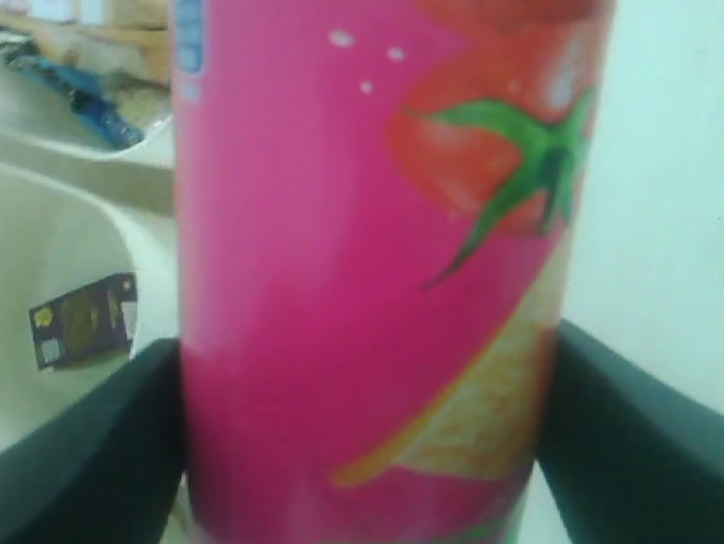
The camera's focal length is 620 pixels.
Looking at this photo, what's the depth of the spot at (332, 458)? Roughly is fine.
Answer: 90 millimetres
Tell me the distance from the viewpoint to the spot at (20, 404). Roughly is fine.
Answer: 428 millimetres
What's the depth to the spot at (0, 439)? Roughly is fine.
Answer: 403 millimetres
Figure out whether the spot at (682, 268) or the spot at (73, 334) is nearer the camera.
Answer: the spot at (682, 268)
